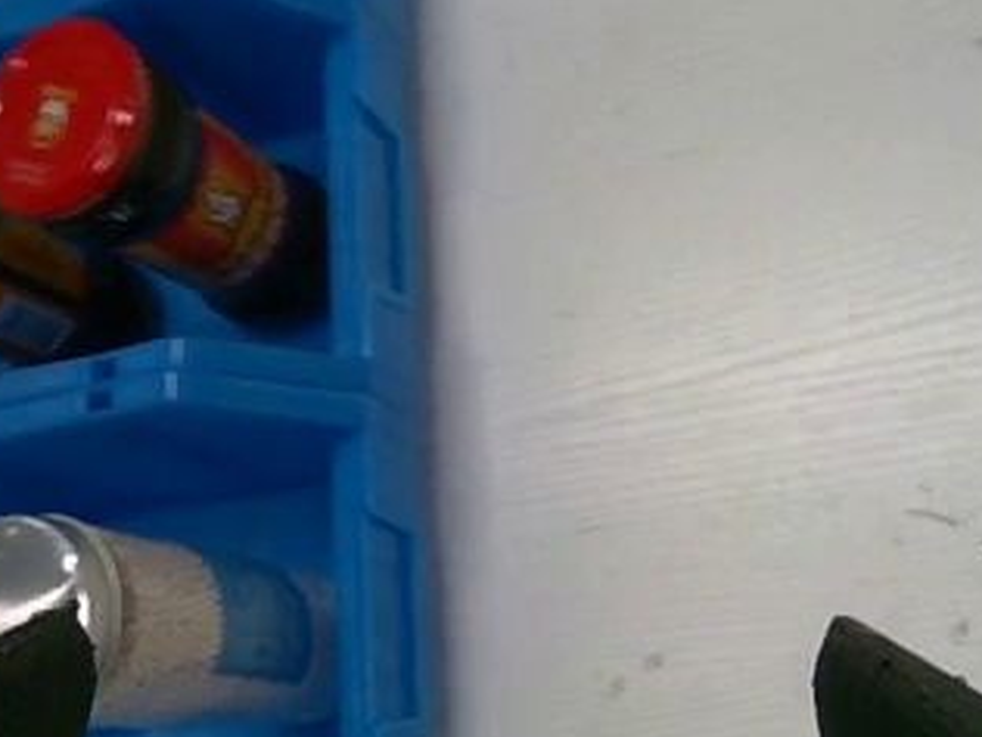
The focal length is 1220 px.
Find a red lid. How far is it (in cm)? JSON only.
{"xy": [69, 107], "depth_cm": 37.9}
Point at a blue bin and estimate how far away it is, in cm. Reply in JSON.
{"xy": [228, 440], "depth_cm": 41.6}
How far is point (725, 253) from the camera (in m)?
0.430
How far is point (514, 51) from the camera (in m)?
0.482
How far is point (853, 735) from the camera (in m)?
0.134
